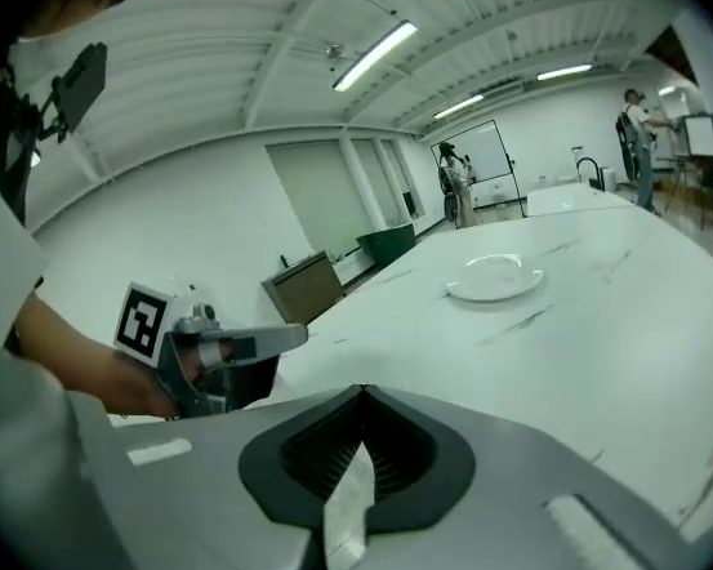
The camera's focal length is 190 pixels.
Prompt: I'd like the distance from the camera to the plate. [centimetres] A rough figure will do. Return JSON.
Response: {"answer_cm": 27}

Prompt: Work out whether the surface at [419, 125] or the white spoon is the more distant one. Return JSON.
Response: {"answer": null}

